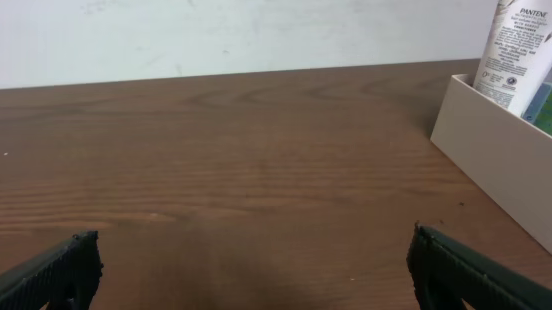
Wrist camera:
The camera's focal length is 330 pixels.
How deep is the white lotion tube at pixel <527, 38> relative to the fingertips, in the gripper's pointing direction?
23.1 centimetres
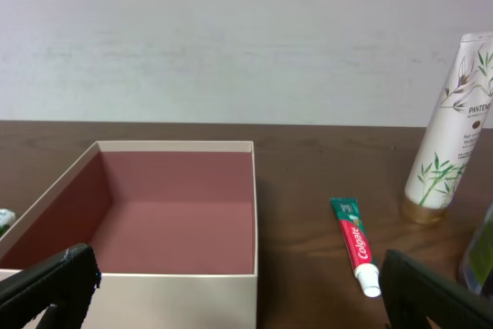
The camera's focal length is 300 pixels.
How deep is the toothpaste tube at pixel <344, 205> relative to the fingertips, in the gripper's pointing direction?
24.5 centimetres
